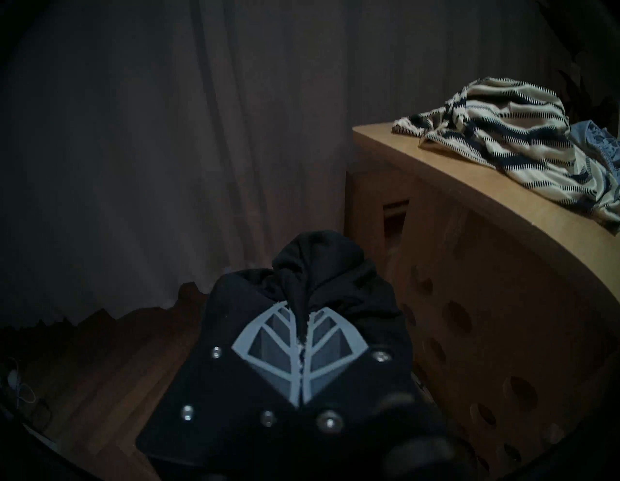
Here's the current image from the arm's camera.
If I'm looking through this camera, how far away is point 115,154?
66.0 centimetres
Please tell me the depth of the cream striped garment at 503,134 as seen from the camera.
19.9 centimetres
What's farther from the viewpoint: point 160,135 or point 485,83?
Point 160,135
Tell me if point 283,14 is nearer to the camera than 50 centimetres.
No
Point 225,244 closer than 140 centimetres to the lens?
Yes
What's the length of the vector from the cream striped garment at 503,134 to point 286,121?
72.4 centimetres
